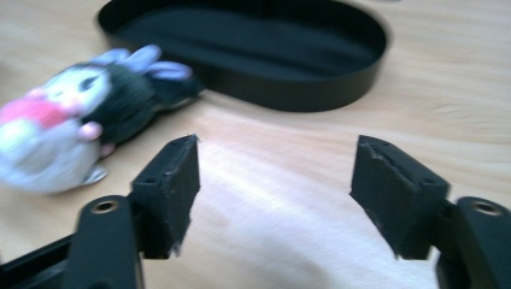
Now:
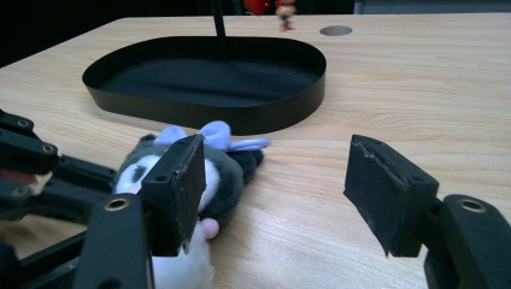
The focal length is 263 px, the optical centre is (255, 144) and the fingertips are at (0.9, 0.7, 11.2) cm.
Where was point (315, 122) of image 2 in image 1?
[370, 105]
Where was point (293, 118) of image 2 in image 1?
[342, 99]
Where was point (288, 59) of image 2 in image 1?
[339, 24]
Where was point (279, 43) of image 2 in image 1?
[330, 6]
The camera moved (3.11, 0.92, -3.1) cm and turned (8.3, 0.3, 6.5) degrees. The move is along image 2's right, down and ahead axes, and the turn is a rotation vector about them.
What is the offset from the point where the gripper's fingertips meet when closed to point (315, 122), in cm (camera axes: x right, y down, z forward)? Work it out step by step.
Same point in image 1: (370, 105)
Lens distortion: small
Corrected for the turn = (370, 105) rotated by (-8.3, -0.3, -6.5) degrees = (364, 131)
Shift in x = 364 - 315 = 49 px
Pixels from centre = 364 - 255 = 109 px
Depth = (focal length · move right - pixels from centre · move ahead) / shift = (263 · 3.11 - 109 · (-3.1)) / 49 = (817.93 - (-337.9)) / 49 = 1155.83 / 49 = 23.6 cm
Right of the camera = (x - centre x) · depth / focal length = (315 - 255) · 23.6 / 263 = 5.4 cm
Down from the camera = (y - centre y) · depth / focal length = (122 - 144) · 23.6 / 263 = -2.0 cm
Offset = (right, down, depth) - fingertips = (5.4, -2.0, 23.6) - (0.9, 0.7, 11.2) = (4.5, -2.7, 12.4) cm
Between the fingers? no
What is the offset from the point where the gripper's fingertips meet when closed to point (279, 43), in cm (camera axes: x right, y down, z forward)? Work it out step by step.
Same point in image 1: (330, 6)
Lens distortion: small
Corrected for the turn = (330, 6) rotated by (-8.3, -0.3, -6.5) degrees = (311, 45)
Shift in x = 311 - 279 = 32 px
Pixels from centre = 311 - 255 = 56 px
Depth = (focal length · move right - pixels from centre · move ahead) / shift = (263 · 3.11 - 56 · (-3.1)) / 32 = (817.93 - (-173.6)) / 32 = 991.53 / 32 = 31.0 cm
Right of the camera = (x - centre x) · depth / focal length = (279 - 255) · 31.0 / 263 = 2.8 cm
Down from the camera = (y - centre y) · depth / focal length = (43 - 144) · 31.0 / 263 = -11.9 cm
Offset = (right, down, depth) - fingertips = (2.8, -11.9, 31.0) - (0.9, 0.7, 11.2) = (1.9, -12.6, 19.8) cm
Between the fingers? no
